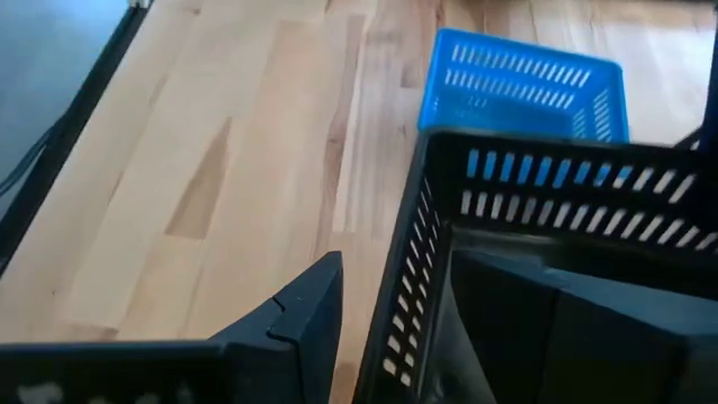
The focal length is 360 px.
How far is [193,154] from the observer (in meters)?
0.30

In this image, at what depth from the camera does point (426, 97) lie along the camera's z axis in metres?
0.27

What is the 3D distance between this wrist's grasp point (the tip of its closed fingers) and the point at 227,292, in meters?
0.19

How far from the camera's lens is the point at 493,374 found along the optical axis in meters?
0.08

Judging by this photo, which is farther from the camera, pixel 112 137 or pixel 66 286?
pixel 112 137

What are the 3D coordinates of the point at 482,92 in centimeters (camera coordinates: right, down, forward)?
(10.8, -10.4, 34.0)

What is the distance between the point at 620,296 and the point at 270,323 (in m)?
0.06

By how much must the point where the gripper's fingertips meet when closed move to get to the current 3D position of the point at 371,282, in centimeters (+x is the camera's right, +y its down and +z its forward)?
(-0.7, 3.9, 15.4)

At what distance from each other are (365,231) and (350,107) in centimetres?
12.3

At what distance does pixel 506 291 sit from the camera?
0.08 meters

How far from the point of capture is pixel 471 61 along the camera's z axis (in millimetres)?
319

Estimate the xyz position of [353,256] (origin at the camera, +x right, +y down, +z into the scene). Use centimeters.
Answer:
(-1.0, 4.0, 27.1)

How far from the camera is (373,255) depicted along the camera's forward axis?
0.27 m

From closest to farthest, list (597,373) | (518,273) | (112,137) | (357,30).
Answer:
(597,373) → (518,273) → (112,137) → (357,30)

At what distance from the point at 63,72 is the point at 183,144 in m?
0.15

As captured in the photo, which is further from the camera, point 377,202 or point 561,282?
point 377,202

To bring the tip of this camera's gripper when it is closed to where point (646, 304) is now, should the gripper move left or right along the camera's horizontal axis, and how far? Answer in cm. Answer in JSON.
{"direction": "right", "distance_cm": 2.9}

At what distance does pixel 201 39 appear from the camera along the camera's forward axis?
0.36 m

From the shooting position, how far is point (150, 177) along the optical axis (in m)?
0.29

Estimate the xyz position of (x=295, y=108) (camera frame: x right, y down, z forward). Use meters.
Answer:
(-0.065, -0.086, 0.330)

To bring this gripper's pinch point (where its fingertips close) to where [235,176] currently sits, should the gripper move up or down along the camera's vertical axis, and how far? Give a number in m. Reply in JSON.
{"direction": "up", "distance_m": 0.040}

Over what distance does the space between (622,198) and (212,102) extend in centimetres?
32.7

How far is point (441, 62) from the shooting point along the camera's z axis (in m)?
0.31

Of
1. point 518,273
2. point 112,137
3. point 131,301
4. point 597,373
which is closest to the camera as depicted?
point 597,373

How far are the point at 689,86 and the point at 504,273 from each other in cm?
43.0

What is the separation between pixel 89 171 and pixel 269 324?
1.025ft

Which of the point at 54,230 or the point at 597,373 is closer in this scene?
the point at 597,373
